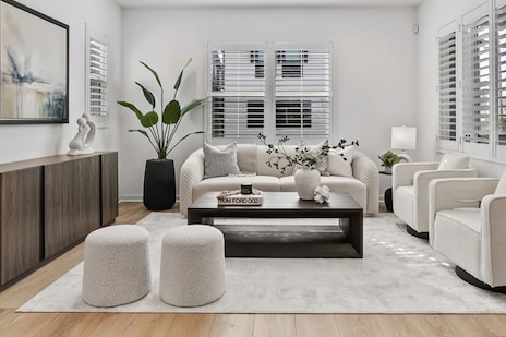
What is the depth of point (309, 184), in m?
3.857
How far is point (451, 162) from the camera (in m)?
4.145
